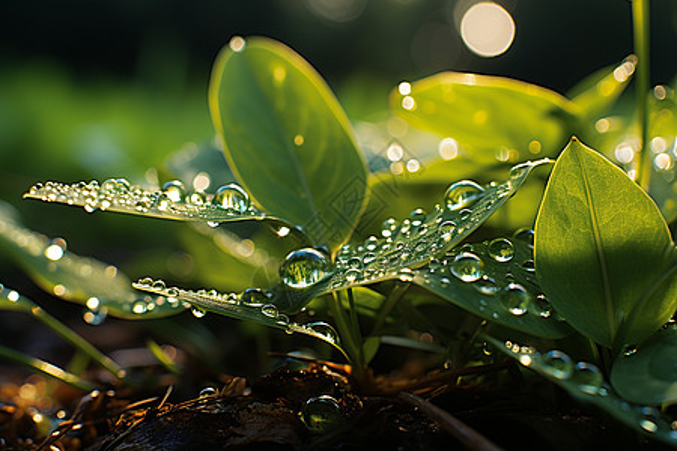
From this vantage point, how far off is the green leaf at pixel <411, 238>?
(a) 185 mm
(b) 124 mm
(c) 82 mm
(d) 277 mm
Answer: (c) 82 mm
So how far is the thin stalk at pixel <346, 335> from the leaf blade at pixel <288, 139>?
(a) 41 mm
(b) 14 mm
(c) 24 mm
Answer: (c) 24 mm
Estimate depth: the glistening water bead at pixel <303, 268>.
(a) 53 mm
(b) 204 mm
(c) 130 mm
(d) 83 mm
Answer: (d) 83 mm
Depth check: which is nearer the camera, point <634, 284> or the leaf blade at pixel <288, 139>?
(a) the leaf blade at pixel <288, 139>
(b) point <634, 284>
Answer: (b) point <634, 284>
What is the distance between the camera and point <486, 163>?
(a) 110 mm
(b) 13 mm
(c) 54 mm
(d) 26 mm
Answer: (a) 110 mm
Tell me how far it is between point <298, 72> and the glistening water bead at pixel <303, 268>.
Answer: 25 mm
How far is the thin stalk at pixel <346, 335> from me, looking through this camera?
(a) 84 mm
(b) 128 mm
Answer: (a) 84 mm
